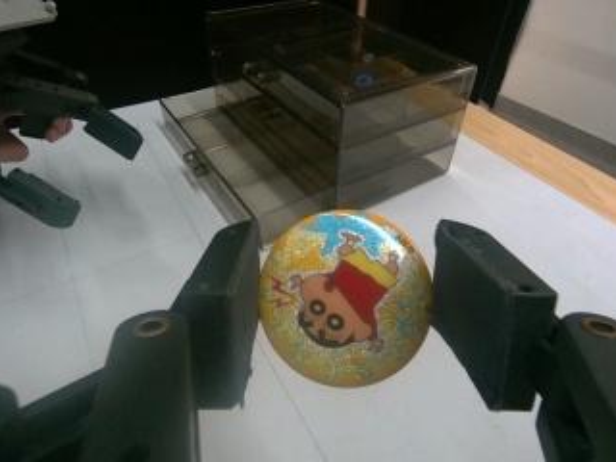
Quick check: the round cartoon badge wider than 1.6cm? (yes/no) Yes.
